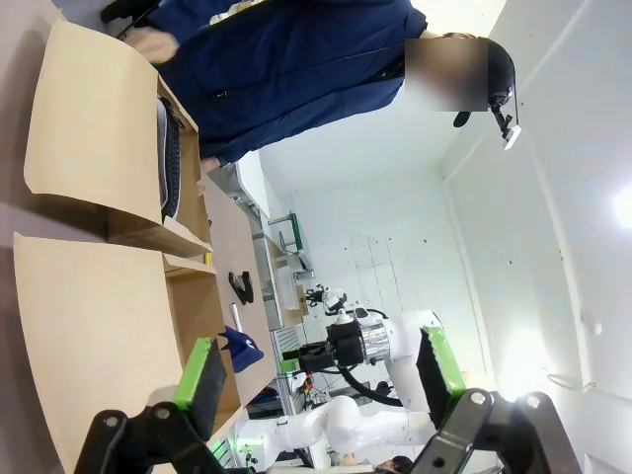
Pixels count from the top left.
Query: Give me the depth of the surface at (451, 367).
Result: 111 millimeters
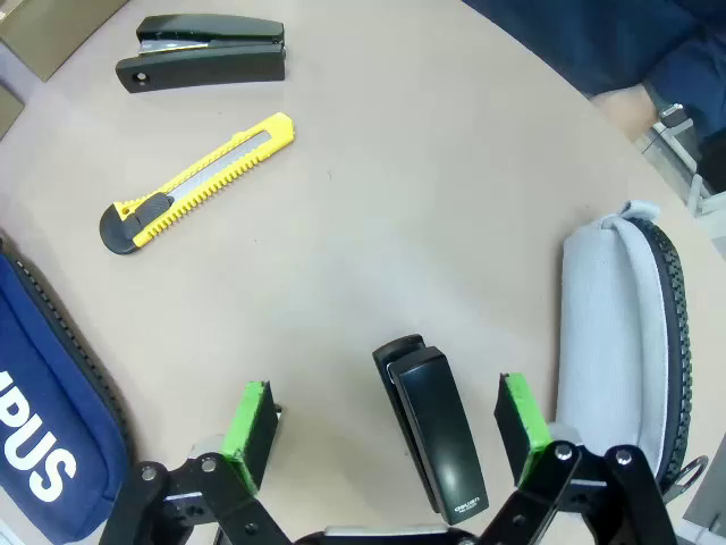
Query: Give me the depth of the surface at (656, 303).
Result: 192 millimeters
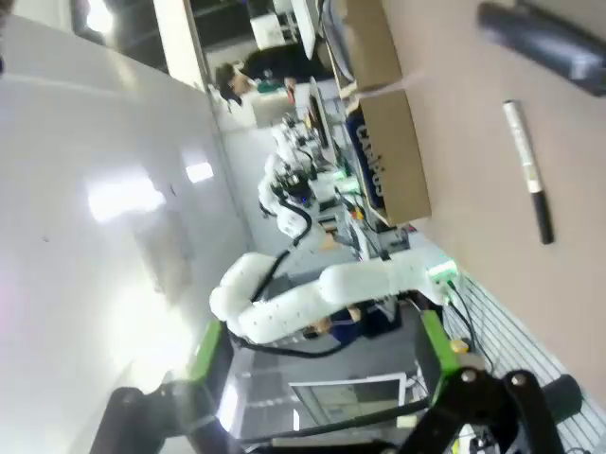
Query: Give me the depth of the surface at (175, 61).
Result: 4983 millimeters
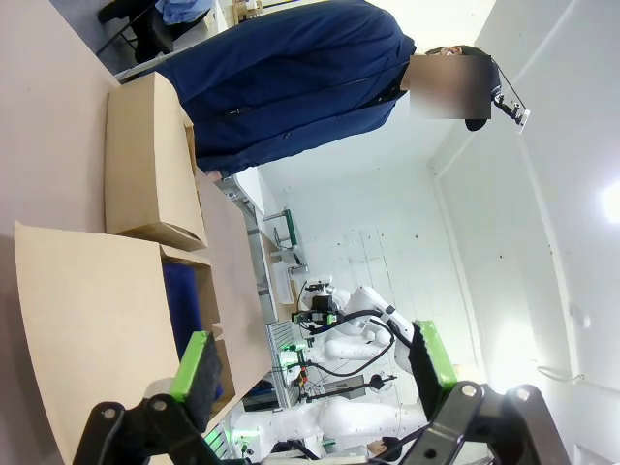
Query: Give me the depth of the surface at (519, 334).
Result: 2327 millimeters
